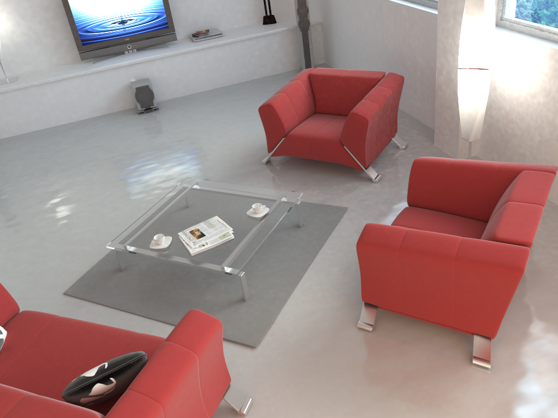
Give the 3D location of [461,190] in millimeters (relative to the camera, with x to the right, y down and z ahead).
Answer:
(1234, -124, 3603)

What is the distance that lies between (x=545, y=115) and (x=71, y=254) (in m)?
4.01

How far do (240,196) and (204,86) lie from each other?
3759 millimetres

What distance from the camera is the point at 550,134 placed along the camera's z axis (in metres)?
4.11

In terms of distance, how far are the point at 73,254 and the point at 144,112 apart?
3.24 meters

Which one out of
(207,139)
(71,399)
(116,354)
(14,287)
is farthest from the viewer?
(207,139)

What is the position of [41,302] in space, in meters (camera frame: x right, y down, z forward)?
(-1.80, 0.71, 4.05)

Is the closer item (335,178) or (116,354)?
(116,354)

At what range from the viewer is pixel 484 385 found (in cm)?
292

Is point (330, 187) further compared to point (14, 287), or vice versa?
point (330, 187)

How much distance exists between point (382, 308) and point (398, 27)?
3624 mm

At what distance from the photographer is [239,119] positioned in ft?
21.8

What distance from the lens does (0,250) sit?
15.6ft

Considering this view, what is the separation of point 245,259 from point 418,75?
317 centimetres

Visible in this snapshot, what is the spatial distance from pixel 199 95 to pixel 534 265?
17.4 ft

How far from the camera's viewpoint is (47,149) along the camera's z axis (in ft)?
21.7

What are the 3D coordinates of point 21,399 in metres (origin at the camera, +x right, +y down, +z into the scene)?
(-1.12, 0.83, 2.32)

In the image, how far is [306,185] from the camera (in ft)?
16.5

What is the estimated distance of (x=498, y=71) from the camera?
4468 millimetres

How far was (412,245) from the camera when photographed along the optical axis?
2961 millimetres

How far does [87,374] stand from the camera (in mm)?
2409

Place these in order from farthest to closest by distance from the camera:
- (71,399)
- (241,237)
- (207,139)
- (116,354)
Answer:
1. (207,139)
2. (241,237)
3. (116,354)
4. (71,399)

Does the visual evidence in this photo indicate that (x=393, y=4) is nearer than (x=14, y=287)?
No
